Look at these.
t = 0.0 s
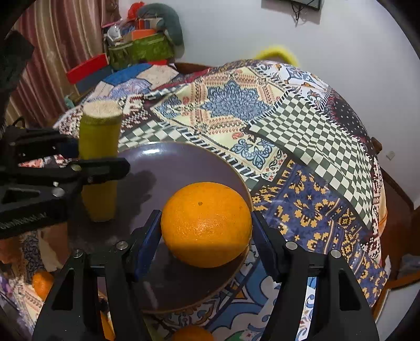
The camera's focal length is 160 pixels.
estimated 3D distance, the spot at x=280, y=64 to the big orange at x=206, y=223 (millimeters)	435
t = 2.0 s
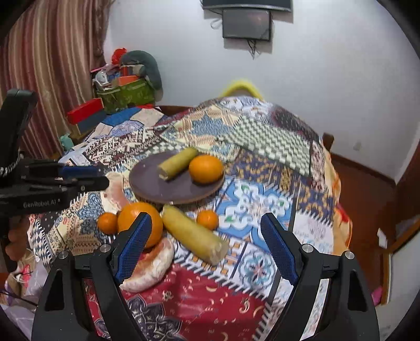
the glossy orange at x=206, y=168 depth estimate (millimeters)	290
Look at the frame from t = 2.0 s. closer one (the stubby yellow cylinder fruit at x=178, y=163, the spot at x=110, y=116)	stubby yellow cylinder fruit at x=178, y=163
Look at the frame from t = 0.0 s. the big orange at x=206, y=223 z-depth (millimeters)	90
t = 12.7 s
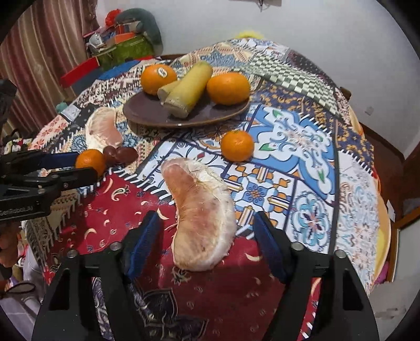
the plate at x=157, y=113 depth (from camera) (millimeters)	220
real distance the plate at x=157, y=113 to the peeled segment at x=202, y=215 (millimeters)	174
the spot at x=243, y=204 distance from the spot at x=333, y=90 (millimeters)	481
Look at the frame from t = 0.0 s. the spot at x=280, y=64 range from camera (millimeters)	319
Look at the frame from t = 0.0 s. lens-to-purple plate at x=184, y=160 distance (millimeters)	189
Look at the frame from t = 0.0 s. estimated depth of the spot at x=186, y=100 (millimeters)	288
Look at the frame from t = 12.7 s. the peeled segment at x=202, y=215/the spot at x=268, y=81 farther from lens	spot at x=268, y=81
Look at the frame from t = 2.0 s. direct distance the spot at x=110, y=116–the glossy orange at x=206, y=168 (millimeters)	984
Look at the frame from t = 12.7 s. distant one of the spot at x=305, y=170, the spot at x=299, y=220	spot at x=305, y=170
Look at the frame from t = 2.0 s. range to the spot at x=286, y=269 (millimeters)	65
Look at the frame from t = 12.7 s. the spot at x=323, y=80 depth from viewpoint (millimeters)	330
